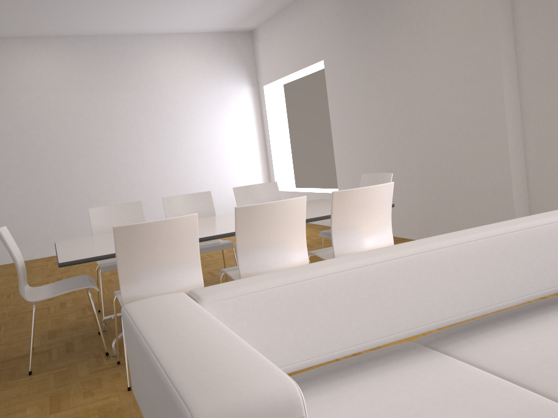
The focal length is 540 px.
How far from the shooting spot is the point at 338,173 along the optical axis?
782 centimetres

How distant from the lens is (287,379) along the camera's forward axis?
34.6 inches

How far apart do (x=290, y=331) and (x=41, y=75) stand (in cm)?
839

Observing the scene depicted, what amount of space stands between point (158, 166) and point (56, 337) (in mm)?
5440

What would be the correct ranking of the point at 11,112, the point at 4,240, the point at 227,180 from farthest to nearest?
the point at 227,180 → the point at 11,112 → the point at 4,240

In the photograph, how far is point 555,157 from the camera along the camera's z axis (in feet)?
15.4

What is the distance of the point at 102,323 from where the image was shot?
4240mm

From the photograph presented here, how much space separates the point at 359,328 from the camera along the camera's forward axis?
1602 mm

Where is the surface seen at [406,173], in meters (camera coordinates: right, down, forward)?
(1.49, -0.42, 6.36)

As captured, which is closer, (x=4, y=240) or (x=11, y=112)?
(x=4, y=240)

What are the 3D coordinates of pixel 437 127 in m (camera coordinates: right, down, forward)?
(1.69, -0.87, 5.72)

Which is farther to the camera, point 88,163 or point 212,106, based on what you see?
point 212,106

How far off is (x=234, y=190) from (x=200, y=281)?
7.24 ft

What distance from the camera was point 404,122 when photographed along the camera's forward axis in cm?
623

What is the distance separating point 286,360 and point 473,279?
2.30 ft

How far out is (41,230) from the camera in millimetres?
8694

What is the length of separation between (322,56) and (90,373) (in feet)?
18.6

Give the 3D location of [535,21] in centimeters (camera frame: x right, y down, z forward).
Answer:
(222, -163, 464)

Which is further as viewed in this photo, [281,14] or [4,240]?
[281,14]

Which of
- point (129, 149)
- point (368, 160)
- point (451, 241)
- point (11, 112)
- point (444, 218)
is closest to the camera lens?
point (451, 241)

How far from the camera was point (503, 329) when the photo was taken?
1.84 m

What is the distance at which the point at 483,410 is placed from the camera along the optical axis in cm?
134

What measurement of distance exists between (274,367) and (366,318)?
28.8 inches
